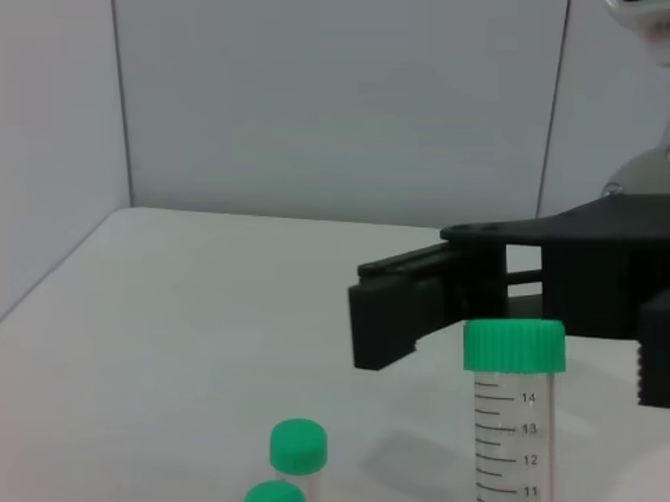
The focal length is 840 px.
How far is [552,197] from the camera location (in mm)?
764

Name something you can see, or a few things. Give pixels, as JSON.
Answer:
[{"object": "tube", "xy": [515, 488]}]

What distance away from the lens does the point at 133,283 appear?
2.144ft

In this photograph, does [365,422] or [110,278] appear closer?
[365,422]

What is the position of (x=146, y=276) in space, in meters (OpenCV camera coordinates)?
(-0.150, 0.020, 0.667)

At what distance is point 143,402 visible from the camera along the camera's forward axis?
512mm

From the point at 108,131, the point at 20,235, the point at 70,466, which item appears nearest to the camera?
the point at 70,466

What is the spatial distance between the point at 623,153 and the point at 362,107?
226 millimetres

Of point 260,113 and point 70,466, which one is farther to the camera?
point 260,113

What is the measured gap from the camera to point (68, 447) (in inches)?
18.48

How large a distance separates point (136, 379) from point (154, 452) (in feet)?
0.249

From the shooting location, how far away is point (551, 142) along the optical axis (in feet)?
2.437

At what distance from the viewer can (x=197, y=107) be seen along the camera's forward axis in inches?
29.84

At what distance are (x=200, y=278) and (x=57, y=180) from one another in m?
0.134

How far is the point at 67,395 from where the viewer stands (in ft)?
1.687

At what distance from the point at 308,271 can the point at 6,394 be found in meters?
0.262

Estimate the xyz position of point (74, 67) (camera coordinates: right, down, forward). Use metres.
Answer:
(-0.204, -0.144, 0.665)

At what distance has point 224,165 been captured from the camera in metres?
0.782
